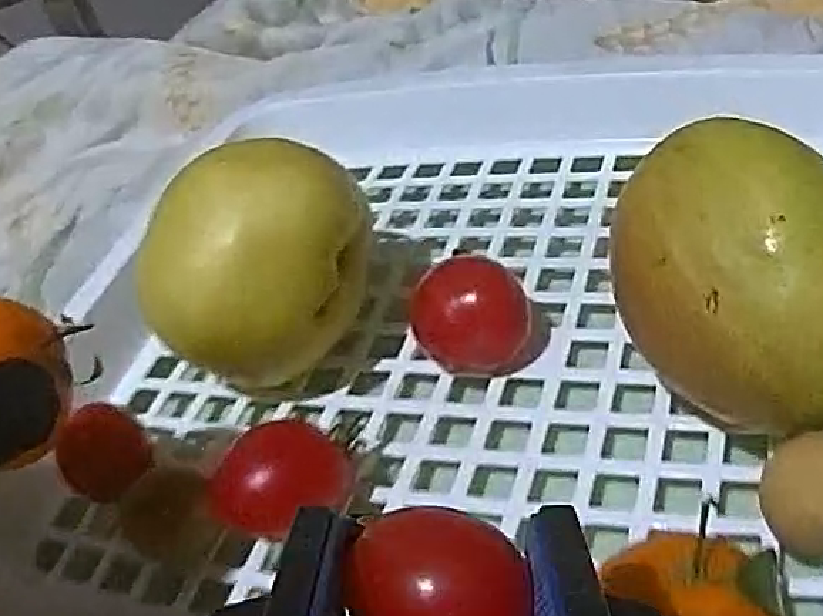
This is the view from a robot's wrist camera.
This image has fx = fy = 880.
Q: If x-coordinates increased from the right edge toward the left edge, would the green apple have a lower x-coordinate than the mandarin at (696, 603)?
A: No
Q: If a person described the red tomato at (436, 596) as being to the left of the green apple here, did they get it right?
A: No
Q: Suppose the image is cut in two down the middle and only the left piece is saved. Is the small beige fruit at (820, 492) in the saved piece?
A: No
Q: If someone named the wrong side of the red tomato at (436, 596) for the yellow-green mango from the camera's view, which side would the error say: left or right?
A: Left
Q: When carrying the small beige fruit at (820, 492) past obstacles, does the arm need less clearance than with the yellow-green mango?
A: Yes
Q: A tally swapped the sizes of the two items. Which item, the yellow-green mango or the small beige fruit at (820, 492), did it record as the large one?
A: The small beige fruit
